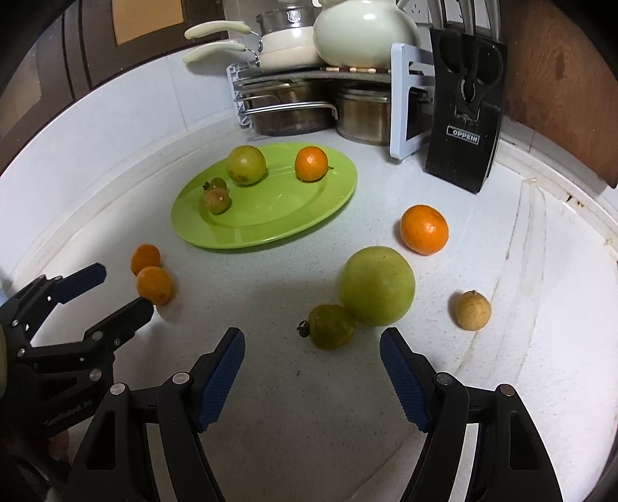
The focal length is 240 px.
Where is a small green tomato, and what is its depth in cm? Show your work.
Pixel: (331, 326)
Endpoints: (311, 311), (346, 344)
Size in pixels = sqrt((346 - 311)**2 + (344 - 311)**2) = 48 px
Real size ~ 2.8 cm
Distance = focal length * real size / size in pixels = 240 * 2.8 / 48 = 14.0 cm
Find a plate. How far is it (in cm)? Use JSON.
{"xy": [270, 224], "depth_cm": 20.7}
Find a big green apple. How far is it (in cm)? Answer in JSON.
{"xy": [377, 286], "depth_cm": 12.7}
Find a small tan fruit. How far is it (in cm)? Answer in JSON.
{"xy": [472, 310], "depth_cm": 12.4}
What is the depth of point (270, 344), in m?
0.148
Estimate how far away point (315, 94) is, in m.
0.344
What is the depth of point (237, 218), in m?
0.234
